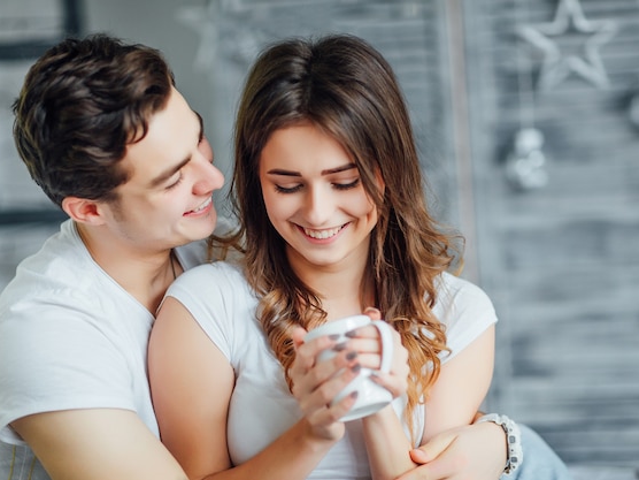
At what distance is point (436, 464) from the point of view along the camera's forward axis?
145 cm

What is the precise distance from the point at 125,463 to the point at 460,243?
1.75m

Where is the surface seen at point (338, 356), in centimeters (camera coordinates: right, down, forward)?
(2, 15, 116)

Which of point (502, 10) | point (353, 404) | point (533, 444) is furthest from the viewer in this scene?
point (502, 10)

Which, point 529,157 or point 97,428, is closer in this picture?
point 97,428

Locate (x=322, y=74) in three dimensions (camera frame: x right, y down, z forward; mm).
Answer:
(5, -267, 1438)

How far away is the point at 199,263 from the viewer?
5.69 feet

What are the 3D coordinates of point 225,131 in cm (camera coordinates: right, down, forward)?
(-31, -36, 299)

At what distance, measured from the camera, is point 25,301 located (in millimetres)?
1449

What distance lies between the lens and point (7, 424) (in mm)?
1409

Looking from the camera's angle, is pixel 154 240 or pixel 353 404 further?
pixel 154 240

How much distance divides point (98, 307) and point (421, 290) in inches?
22.1

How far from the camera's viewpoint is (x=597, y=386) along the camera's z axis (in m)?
2.98

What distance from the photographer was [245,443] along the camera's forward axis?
1.49 metres

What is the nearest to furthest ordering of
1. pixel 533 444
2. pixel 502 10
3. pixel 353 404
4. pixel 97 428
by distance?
pixel 353 404
pixel 97 428
pixel 533 444
pixel 502 10

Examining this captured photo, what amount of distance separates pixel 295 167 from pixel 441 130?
5.20 ft

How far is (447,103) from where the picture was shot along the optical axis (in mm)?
2911

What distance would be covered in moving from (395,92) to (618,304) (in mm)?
1738

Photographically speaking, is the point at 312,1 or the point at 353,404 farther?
the point at 312,1

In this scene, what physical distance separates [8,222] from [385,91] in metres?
1.83

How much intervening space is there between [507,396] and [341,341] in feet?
6.55

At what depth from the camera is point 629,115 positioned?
113 inches

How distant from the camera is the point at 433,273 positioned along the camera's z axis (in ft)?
5.32
